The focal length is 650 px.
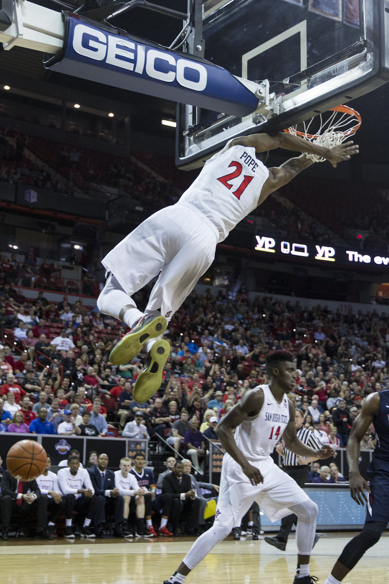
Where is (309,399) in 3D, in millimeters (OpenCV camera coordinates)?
(3188, 2972, 18031)

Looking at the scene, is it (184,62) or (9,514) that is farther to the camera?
(9,514)

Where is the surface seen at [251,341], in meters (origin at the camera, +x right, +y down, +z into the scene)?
(1.99, 1.73, 22.80)

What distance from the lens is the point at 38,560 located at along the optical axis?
7805 millimetres

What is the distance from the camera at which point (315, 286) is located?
3052cm

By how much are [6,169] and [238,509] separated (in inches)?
818

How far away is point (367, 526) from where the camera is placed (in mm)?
4887

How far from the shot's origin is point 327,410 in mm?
16688

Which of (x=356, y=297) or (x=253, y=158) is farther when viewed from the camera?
(x=356, y=297)

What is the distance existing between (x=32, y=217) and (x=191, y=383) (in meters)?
12.4

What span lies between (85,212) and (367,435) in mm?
13883

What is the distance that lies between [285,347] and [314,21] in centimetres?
1881

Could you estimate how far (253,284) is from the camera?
95.6ft

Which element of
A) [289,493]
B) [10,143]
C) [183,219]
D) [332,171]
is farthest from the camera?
[332,171]

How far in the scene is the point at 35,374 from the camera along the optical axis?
14656 millimetres

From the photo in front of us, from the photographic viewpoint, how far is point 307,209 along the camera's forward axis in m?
30.7

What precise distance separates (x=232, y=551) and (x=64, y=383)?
18.1 ft

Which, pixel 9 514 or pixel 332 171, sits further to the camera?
pixel 332 171

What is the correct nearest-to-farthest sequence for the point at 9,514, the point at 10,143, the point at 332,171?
1. the point at 9,514
2. the point at 10,143
3. the point at 332,171

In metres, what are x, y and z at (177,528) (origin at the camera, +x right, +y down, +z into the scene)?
(-0.30, 4.11, 11.34)

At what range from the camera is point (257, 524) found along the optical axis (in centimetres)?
1136

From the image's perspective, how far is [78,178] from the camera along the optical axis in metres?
26.0

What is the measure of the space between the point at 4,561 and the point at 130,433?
4774 millimetres
